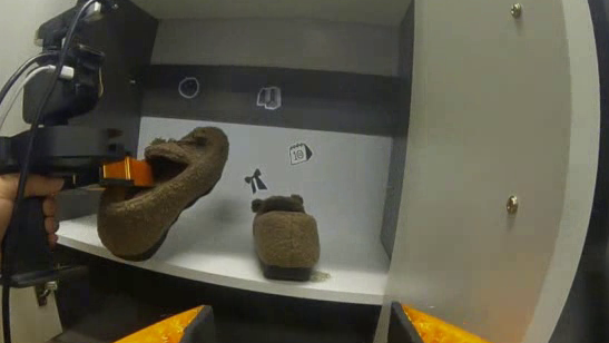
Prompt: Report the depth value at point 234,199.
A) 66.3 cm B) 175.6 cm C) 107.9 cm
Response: A

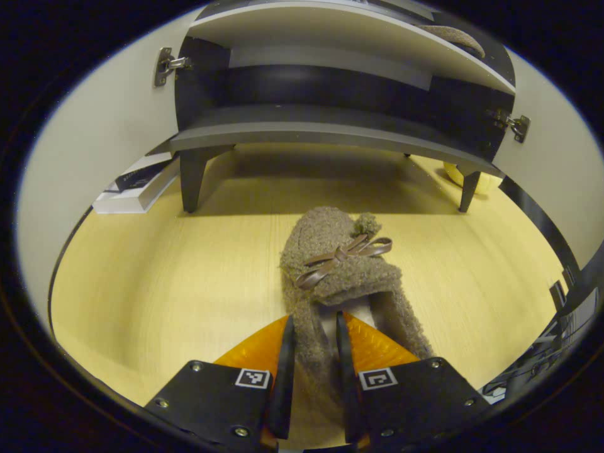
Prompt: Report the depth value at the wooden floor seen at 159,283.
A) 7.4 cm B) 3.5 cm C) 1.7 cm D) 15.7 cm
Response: D

